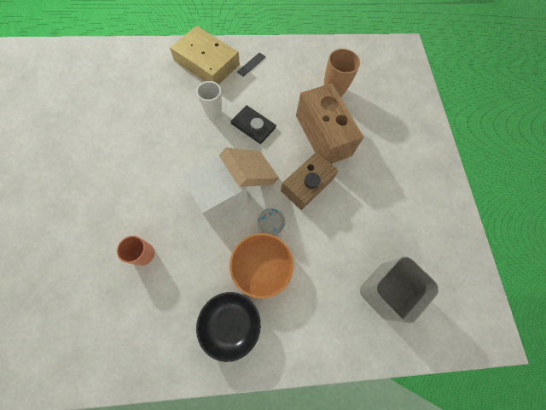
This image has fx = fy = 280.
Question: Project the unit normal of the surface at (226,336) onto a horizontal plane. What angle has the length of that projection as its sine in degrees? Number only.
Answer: 1

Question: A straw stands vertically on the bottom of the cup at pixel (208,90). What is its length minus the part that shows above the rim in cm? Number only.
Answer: 7

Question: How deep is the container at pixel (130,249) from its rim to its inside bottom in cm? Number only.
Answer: 4

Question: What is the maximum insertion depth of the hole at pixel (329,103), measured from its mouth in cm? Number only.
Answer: 1

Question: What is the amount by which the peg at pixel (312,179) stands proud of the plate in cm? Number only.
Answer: 1

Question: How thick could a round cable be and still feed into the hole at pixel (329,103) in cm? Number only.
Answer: 3

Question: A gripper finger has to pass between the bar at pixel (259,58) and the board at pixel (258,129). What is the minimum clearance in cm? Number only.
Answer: 9

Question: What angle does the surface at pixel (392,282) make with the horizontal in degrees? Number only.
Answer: 0

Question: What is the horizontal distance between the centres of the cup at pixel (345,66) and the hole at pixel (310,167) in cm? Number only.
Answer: 23

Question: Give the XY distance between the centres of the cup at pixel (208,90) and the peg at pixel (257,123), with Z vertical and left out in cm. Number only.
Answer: 10

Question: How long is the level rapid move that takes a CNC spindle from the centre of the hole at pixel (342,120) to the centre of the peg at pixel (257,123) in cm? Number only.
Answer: 16

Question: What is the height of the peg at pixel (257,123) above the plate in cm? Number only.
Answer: 1

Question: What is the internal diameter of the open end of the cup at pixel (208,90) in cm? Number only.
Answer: 4

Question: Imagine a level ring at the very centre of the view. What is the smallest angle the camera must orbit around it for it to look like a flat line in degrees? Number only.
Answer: 70

